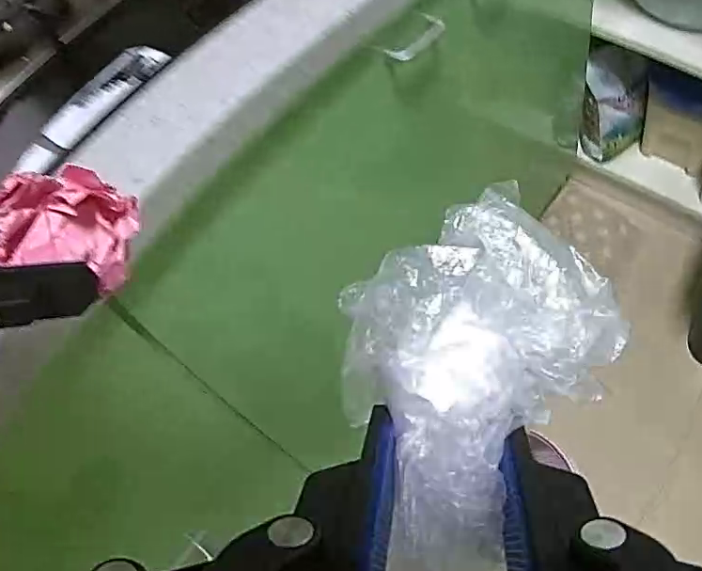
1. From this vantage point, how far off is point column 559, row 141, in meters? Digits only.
1.012
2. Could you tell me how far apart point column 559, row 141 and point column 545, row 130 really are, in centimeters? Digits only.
10.8
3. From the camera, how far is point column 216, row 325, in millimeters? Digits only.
487
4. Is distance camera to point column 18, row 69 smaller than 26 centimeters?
no
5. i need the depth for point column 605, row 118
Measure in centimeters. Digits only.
103.2
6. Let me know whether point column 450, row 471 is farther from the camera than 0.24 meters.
no
